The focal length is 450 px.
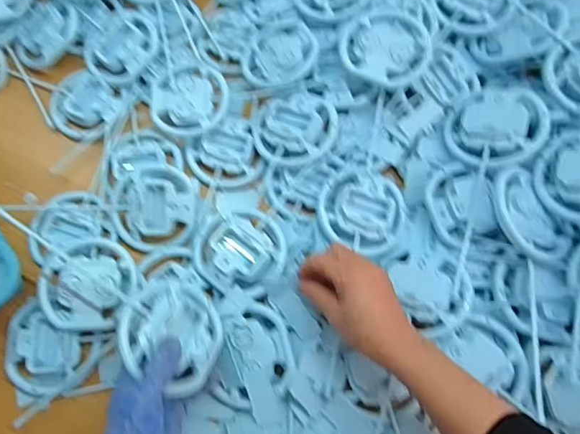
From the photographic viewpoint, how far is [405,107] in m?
0.589

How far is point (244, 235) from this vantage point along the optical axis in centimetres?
50.4

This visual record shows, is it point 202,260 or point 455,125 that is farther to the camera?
point 455,125

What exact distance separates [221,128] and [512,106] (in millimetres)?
337

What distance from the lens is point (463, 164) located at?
568 millimetres

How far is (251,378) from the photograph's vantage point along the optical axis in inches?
18.95

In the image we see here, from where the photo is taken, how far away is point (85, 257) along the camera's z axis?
1.635 ft

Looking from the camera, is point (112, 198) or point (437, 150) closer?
point (112, 198)

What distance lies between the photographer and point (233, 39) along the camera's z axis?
1.999 ft

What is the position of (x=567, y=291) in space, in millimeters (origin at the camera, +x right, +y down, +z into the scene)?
(273, 72, 498)

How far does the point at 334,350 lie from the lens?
50.8 centimetres

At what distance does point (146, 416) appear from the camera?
0.371 m

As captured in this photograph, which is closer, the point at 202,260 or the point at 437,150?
the point at 202,260

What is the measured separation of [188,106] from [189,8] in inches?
7.14

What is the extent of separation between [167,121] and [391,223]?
30.3 cm

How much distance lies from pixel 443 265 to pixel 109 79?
475 millimetres

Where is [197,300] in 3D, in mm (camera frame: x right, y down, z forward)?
(-98, 86, 470)

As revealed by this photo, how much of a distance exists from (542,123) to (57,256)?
56.5cm

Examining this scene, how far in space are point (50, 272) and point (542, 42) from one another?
63.0 centimetres

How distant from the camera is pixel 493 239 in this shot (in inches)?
21.31

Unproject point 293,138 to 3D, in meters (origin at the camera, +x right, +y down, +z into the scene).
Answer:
(0.003, -0.094, 0.541)
